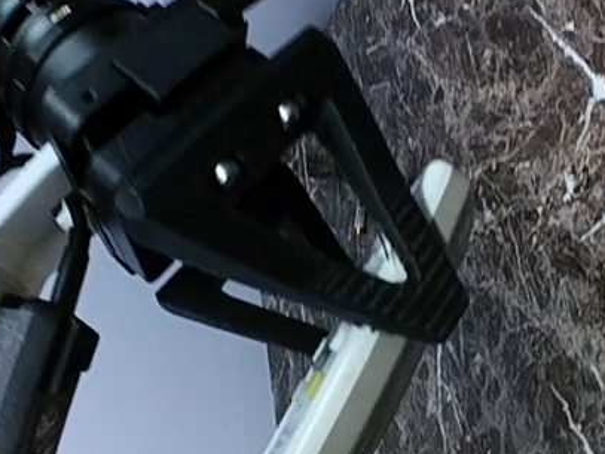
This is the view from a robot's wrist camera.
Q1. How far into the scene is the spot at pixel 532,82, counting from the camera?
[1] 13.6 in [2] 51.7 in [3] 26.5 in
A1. [1] 13.6 in

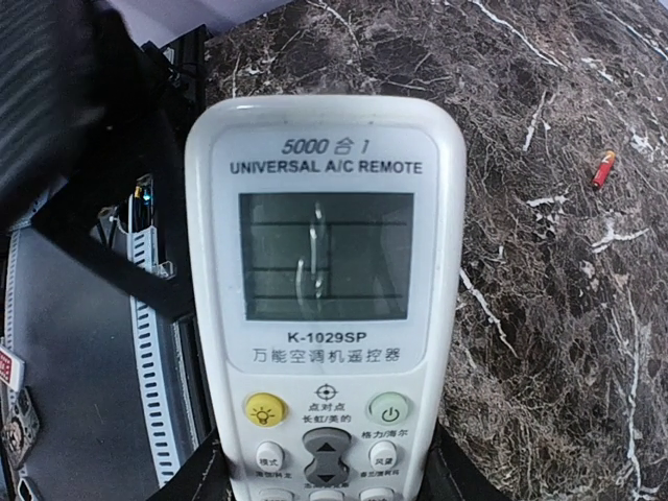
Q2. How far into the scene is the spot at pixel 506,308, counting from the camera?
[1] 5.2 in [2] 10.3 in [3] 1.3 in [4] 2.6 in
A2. [2] 10.3 in

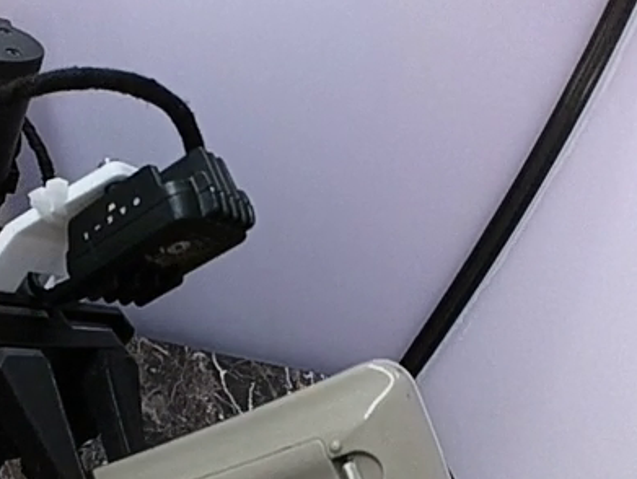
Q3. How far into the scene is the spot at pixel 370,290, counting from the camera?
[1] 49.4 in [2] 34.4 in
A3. [2] 34.4 in

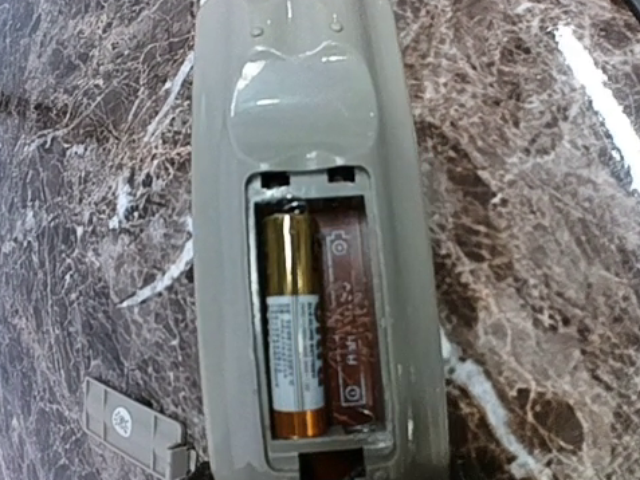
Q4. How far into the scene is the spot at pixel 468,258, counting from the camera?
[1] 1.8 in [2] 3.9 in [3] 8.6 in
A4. [2] 3.9 in

